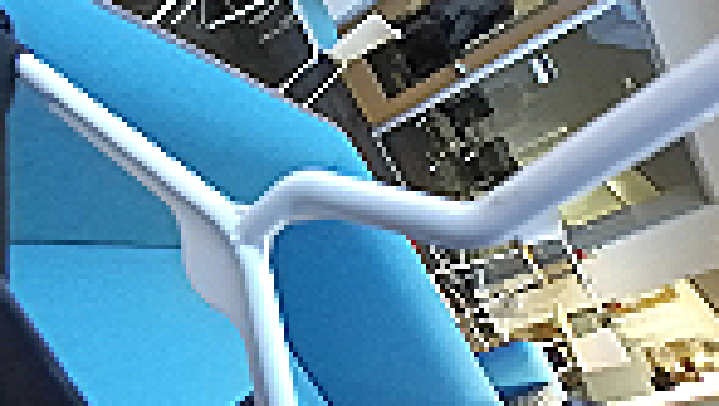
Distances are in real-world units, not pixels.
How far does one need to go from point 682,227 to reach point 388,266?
3077mm

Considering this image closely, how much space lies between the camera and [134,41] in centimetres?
46.7

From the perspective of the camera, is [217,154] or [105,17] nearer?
[105,17]

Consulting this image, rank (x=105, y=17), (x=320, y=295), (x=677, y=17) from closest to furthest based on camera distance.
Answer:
(x=105, y=17), (x=320, y=295), (x=677, y=17)

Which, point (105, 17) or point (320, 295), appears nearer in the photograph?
point (105, 17)

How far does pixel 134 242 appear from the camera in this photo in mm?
713

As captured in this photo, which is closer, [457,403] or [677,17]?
[457,403]

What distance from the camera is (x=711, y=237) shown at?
3.075 meters

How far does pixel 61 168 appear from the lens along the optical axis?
0.497 metres

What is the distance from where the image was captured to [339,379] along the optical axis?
0.952 meters

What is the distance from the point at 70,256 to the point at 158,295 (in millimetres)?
152

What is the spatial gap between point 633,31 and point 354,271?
10.087 ft

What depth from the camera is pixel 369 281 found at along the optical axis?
89.9 centimetres

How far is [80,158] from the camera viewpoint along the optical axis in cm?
50.2

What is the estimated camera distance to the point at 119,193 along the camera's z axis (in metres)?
0.590

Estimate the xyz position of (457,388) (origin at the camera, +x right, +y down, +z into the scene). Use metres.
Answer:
(0.205, 0.392, 0.918)

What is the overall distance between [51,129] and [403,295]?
668mm

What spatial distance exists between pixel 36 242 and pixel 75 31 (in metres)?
0.328

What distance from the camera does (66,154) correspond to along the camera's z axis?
483 millimetres

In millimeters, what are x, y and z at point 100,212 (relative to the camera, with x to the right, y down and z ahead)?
(-368, 14, 603)

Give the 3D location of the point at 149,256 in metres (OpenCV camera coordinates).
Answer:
(-0.366, 0.094, 0.740)

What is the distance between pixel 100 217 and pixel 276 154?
0.931ft

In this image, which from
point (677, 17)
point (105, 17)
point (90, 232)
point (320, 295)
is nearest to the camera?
point (105, 17)
